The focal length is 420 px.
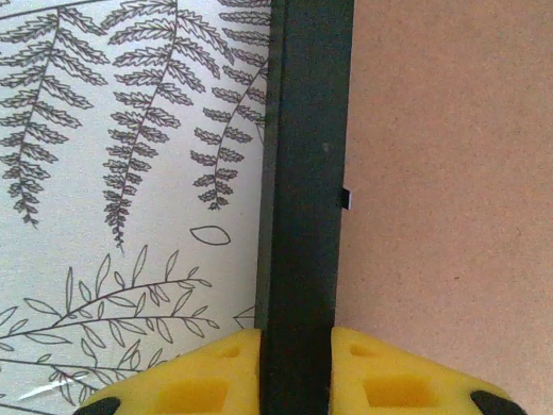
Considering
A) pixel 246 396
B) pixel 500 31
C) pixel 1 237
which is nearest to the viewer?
pixel 246 396

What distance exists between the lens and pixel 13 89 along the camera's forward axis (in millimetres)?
85

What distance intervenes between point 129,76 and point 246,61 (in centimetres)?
2.6

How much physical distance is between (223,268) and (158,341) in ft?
0.072

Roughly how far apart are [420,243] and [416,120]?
1.28 inches

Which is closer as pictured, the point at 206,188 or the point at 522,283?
the point at 206,188

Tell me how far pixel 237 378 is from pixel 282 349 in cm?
2.1

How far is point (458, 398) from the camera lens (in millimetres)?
62

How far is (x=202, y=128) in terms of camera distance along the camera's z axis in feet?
0.311

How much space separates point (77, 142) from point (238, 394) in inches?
2.42

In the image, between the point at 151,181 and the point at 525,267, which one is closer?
the point at 151,181

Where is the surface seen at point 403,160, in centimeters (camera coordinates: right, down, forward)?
(3.3, -1.2, 10.7)

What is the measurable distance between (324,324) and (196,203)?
0.040m

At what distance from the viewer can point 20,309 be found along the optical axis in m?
0.089

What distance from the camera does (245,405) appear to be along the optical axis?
63mm

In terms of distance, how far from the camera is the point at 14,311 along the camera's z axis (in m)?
0.089

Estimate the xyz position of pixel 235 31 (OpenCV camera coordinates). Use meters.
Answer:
(-0.009, -0.041, 0.095)

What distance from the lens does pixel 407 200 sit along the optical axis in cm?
10.8

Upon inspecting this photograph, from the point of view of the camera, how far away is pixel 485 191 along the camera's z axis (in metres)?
0.114

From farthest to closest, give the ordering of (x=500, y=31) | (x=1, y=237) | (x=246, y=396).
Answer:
(x=500, y=31) → (x=1, y=237) → (x=246, y=396)

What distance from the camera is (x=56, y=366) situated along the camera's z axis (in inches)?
3.62

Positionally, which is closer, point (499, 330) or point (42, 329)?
point (42, 329)

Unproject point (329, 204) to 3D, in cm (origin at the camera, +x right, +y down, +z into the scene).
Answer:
(1.1, -0.1, 9.0)
